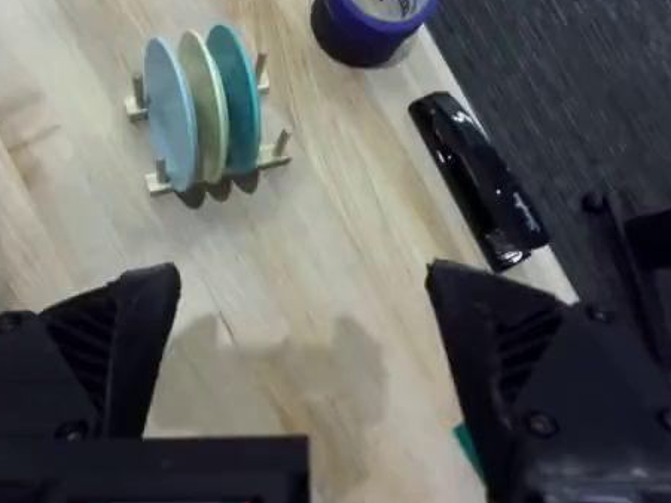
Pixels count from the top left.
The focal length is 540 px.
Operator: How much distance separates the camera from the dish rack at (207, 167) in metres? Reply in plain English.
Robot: 0.404 m or so.
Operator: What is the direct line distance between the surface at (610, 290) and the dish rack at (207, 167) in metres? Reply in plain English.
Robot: Around 1.512 m, point to point.
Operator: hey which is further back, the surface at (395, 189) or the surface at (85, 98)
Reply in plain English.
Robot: The surface at (395, 189) is deeper.
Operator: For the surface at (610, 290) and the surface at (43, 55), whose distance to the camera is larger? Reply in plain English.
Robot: The surface at (610, 290) is further.
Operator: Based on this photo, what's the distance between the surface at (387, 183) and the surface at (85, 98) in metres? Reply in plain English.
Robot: Close to 0.278 m.
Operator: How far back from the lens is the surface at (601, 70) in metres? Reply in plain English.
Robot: Its depth is about 1.736 m.
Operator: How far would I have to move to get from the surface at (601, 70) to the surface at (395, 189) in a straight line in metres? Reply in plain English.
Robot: Just about 1.527 m.
